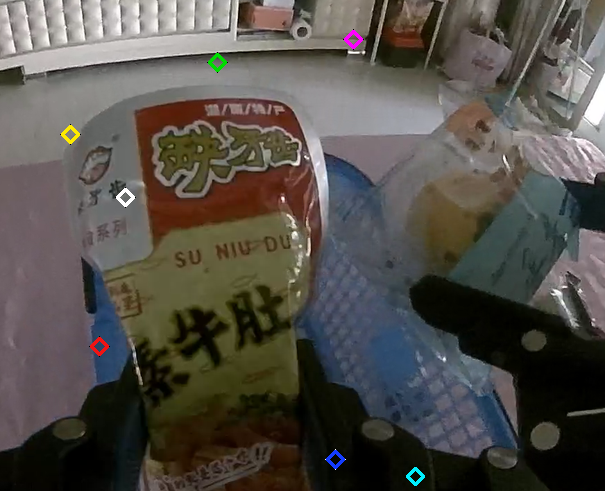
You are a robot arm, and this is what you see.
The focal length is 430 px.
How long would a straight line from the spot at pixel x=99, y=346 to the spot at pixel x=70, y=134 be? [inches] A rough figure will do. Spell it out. forty-five inches
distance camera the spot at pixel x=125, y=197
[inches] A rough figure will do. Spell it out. four inches
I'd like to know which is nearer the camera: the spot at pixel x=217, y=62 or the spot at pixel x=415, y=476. the spot at pixel x=415, y=476
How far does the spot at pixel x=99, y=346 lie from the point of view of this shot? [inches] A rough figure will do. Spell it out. six inches
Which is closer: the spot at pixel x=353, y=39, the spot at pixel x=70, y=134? the spot at pixel x=70, y=134
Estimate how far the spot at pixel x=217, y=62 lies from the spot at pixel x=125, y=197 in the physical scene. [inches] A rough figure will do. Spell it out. sixty-one inches
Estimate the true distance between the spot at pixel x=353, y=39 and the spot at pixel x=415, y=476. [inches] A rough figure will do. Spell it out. seventy-one inches
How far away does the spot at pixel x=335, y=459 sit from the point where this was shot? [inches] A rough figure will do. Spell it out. three inches
